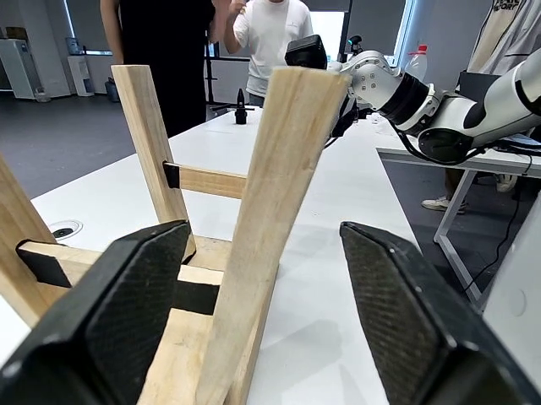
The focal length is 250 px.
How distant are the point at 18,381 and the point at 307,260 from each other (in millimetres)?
316

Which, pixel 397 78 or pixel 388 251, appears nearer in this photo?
pixel 388 251

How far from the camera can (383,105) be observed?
14.57 inches

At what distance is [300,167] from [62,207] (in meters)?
0.516

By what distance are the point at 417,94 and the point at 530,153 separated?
0.810m

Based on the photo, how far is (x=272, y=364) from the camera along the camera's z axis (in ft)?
0.752

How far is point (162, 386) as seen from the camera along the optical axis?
7.89 inches

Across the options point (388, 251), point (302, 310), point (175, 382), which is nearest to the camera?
point (388, 251)

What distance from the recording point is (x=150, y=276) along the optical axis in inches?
2.77

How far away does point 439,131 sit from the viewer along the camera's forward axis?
0.359m

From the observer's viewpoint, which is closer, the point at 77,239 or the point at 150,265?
the point at 150,265

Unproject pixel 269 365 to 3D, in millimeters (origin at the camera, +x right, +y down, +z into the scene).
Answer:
(-1, 134, 229)

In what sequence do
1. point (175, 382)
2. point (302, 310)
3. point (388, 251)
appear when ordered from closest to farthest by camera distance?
1. point (388, 251)
2. point (175, 382)
3. point (302, 310)

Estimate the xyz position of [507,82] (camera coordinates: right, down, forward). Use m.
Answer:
(0.279, -0.157, 0.297)

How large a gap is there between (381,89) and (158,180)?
1.051ft

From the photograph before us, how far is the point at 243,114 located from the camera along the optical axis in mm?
1007

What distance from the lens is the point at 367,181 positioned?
1.996 ft

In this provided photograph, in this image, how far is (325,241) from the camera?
1.280ft

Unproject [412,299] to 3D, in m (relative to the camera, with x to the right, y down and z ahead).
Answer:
(0.031, 0.018, 0.056)

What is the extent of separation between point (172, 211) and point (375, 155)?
68.2 centimetres

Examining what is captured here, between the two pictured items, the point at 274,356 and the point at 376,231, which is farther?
the point at 274,356

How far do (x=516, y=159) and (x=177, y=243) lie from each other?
1.123 m

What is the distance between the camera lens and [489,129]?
323 mm
